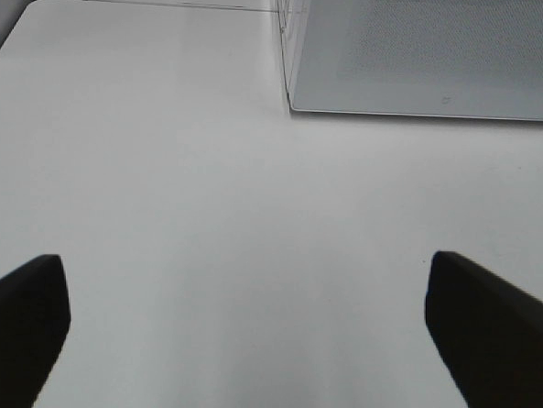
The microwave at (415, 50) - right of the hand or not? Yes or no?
yes
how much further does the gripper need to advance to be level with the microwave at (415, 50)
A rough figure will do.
About 376 mm, forward only.
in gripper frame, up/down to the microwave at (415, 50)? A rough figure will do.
Moving 19 mm up aligns it.
